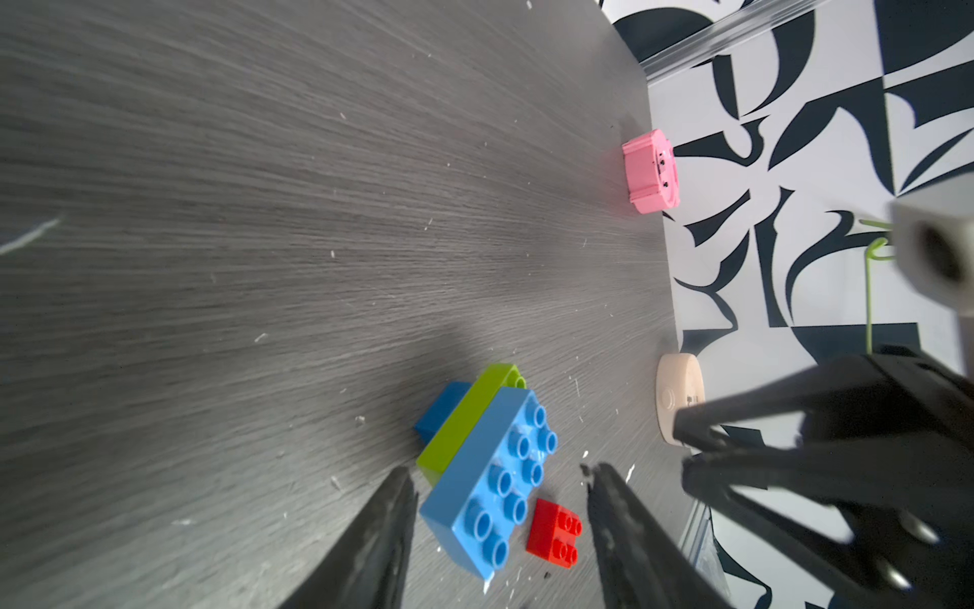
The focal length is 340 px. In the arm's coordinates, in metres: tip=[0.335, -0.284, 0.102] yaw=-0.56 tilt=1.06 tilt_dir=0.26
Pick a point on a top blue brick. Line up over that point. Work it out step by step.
Top blue brick: pixel (475, 508)
Spot straight below the gripper: (346, 447)
Offset right in the image ≈ 0.011 m
Offset up in the image ≈ -0.012 m
Image right, in the arm's axes = (cos(yaw), sin(yaw)) = (cos(-0.56), sin(-0.56)) = (0.847, -0.531)
Image up, in the arm's axes = (-sin(yaw), cos(yaw)) = (0.531, 0.847)
Move = offset right × image right + offset up × image up = 0.011 × (0.847, -0.531) + (-0.012) × (0.531, 0.847) = (0.003, -0.016) m
Target = tip + move = (0.335, -0.284) + (0.003, -0.016) = (0.338, -0.300) m
Distance to move = √(0.003² + (-0.016)²) = 0.016 m
Lined up already (within 0.02 m)? 0.016 < 0.02, so yes
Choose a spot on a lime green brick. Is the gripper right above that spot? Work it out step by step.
Lime green brick: pixel (502, 375)
Spot straight below the gripper: (346, 447)
Offset right in the image ≈ 0.052 m
Offset up in the image ≈ 0.029 m
Image right, in the arm's axes = (cos(yaw), sin(yaw)) = (cos(-0.56), sin(-0.56)) = (0.847, -0.531)
Image up, in the arm's axes = (-sin(yaw), cos(yaw)) = (0.531, 0.847)
Move = offset right × image right + offset up × image up = 0.052 × (0.847, -0.531) + 0.029 × (0.531, 0.847) = (0.059, -0.003) m
Target = tip + move = (0.335, -0.284) + (0.059, -0.003) = (0.394, -0.287) m
Distance to move = √(0.059² + (-0.003)²) = 0.059 m
Lined up (within 0.02 m)? 0.059 ≥ 0.02, so no
